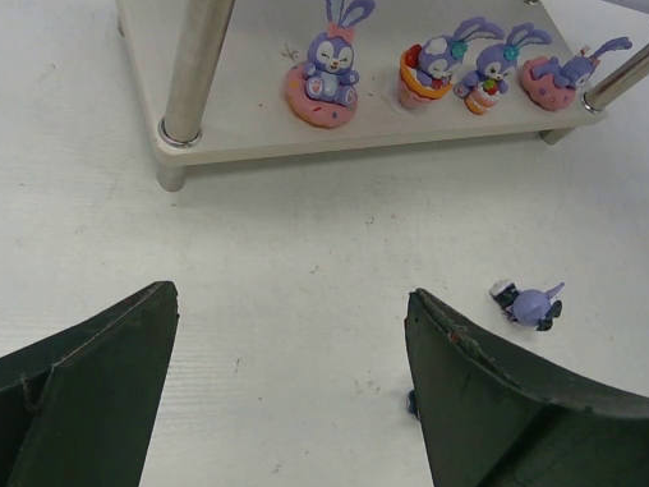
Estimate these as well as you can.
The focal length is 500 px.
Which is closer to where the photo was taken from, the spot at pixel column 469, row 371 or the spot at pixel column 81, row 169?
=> the spot at pixel column 469, row 371
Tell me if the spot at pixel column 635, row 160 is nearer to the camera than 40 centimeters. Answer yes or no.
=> no
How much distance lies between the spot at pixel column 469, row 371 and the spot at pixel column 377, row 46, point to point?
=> 42.8 centimeters
